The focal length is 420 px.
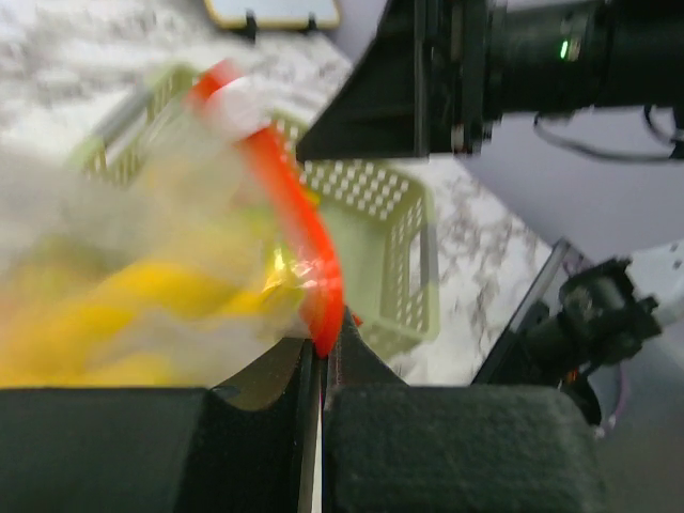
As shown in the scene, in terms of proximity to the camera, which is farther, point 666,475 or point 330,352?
point 666,475

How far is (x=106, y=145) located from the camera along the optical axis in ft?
1.00

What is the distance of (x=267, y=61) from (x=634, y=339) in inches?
23.46

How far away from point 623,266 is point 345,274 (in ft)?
0.90

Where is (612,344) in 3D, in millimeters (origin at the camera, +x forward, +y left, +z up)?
(395, -254, -78)

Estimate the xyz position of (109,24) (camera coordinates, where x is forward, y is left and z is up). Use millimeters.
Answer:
(513, 293, 295)

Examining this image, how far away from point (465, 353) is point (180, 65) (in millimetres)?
410

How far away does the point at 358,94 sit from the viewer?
0.713ft

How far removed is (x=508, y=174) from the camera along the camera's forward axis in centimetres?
72.6

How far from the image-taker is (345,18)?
788 mm

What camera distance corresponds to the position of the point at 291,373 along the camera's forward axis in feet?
0.28

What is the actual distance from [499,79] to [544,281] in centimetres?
46.8

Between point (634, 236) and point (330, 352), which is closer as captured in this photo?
point (330, 352)

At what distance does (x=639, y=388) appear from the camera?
0.56 metres

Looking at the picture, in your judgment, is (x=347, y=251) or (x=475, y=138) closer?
(x=475, y=138)

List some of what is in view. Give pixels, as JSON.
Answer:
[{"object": "red-orange zipper", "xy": [305, 242]}]

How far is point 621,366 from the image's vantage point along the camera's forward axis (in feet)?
1.89

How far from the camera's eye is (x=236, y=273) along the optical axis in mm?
136
